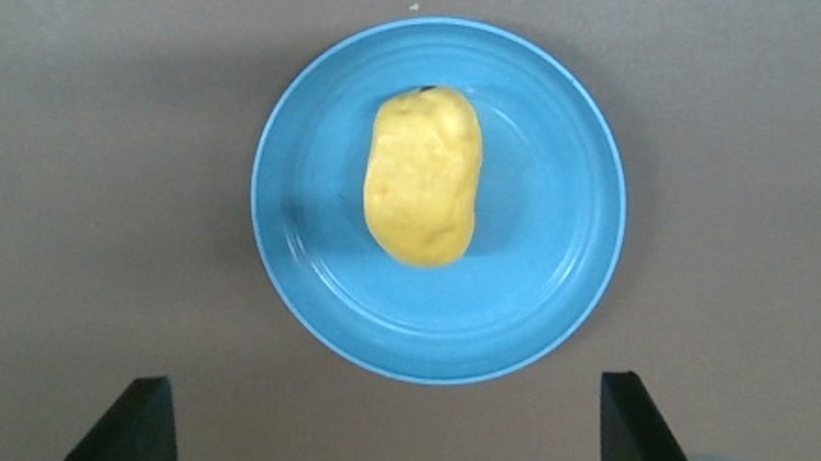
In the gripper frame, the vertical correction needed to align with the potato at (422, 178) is 0.012 m up.
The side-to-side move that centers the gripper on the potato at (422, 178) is 0.006 m right.
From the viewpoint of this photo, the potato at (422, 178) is 0.347 m away.
